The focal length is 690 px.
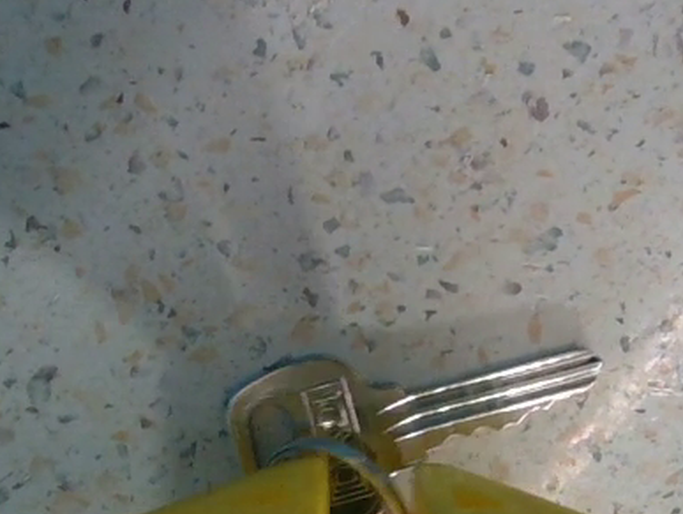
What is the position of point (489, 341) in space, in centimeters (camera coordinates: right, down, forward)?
(2.1, 1.2, 9.7)

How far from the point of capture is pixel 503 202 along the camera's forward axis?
96 mm

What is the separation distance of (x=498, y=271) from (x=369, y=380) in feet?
0.078

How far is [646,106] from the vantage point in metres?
0.095

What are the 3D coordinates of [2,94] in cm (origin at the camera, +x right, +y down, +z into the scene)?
(-4.7, -2.2, 9.5)

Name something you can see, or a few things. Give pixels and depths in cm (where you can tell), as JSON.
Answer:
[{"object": "silver key", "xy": [486, 393], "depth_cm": 9.7}, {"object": "metal keyring", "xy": [390, 502]}]

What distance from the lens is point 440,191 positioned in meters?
0.096

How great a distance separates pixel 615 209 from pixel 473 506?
4.6cm

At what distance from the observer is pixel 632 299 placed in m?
0.097

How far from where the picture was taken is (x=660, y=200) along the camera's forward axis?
9.6cm

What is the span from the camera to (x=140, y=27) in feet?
0.308

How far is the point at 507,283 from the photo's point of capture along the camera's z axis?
9.7 centimetres

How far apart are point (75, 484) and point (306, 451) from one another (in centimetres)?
3.4

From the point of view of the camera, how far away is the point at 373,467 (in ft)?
0.312

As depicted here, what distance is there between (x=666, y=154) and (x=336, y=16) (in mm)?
50
